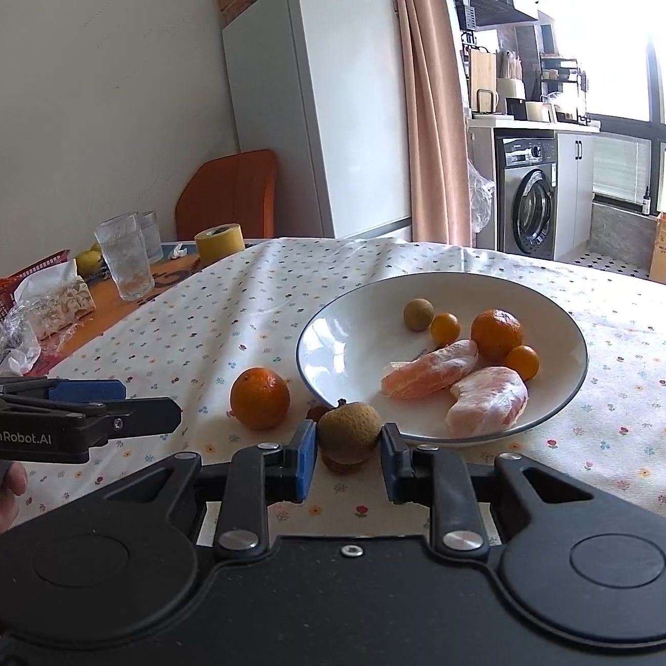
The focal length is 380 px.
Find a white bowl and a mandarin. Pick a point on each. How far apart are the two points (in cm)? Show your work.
White bowl: pixel (340, 344), depth ≈ 30.4 cm
Mandarin: pixel (497, 333), depth ≈ 26.3 cm
Difference in the image plane ≈ 11.4 cm
Depth difference = 30.4 − 26.3 = 4.1 cm
Distance = √(difference in the image plane² + depth difference²) = √(11.4² + 4.1²) = 12.1 cm
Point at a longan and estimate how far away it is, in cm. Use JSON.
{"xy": [349, 433], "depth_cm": 12.7}
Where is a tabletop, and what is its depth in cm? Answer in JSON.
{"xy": [648, 410], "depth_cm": 21.1}
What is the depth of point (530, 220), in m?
1.699
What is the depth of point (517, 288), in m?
0.310
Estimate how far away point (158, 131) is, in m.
1.103
